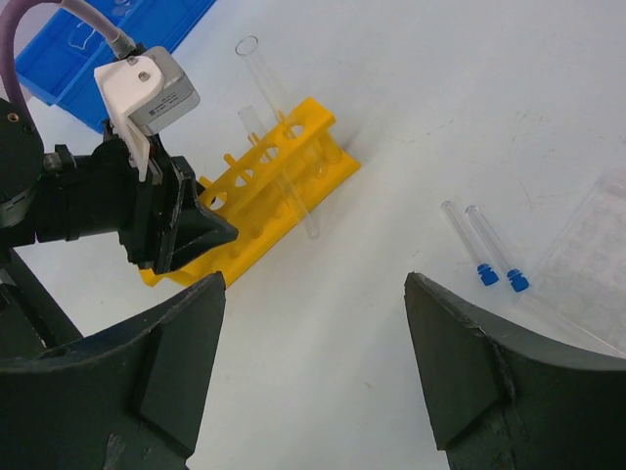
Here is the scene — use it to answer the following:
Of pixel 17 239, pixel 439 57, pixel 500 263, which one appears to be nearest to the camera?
pixel 17 239

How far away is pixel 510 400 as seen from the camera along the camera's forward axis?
0.069 metres

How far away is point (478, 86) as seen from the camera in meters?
0.412

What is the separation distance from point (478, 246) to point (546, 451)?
0.305 metres

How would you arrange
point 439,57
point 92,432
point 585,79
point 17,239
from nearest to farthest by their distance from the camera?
point 92,432, point 17,239, point 585,79, point 439,57

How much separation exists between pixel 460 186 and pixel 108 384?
36.4 centimetres

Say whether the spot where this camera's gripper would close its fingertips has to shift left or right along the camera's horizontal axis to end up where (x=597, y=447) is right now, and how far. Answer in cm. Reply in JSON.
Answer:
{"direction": "right", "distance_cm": 4.0}

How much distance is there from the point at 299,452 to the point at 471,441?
0.288 m

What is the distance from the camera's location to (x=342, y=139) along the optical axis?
17.59 inches

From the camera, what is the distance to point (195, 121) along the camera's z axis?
1.800 feet

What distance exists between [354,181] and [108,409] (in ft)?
1.219

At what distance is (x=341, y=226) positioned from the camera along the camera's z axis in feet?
1.323

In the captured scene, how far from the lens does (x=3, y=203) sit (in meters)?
0.182

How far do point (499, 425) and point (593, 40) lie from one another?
1.520ft

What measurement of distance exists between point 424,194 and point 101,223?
28.8 cm

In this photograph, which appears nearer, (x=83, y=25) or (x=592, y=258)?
(x=592, y=258)

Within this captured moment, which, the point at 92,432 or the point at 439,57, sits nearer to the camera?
the point at 92,432

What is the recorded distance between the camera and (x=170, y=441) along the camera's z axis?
95mm

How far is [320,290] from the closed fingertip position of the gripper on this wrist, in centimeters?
23.7

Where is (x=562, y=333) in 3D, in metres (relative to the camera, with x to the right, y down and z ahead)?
(0.193, 0.075, 0.298)

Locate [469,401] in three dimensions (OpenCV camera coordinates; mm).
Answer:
(35, 38, 88)

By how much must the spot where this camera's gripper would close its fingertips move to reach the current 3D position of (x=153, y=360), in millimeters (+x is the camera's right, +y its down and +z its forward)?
(-36, 11, -64)

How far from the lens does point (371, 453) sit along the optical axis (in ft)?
1.025

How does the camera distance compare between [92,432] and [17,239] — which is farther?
[17,239]

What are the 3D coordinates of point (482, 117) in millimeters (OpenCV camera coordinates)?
(172, -124, 395)

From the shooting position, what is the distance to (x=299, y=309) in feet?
1.258

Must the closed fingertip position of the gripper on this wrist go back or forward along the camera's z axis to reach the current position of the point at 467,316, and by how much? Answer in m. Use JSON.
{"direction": "back", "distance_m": 0.053}
